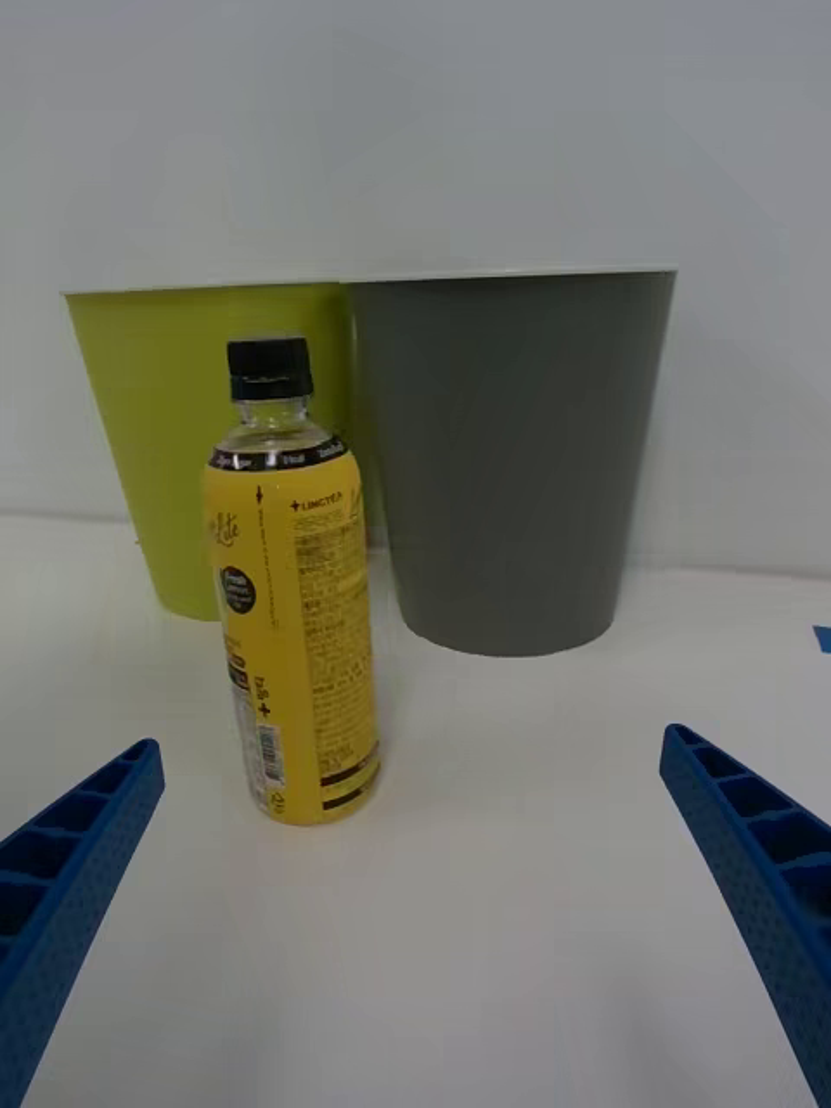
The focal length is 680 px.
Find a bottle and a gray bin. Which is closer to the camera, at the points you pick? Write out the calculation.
Bottle: at (284, 516), depth ≈ 24.6 cm
Gray bin: at (509, 452), depth ≈ 38.0 cm
Comparison: 24.6 < 38.0
Closer to the camera: bottle
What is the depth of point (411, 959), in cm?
24.1
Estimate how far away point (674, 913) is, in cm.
25.5
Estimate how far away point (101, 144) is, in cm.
56.2
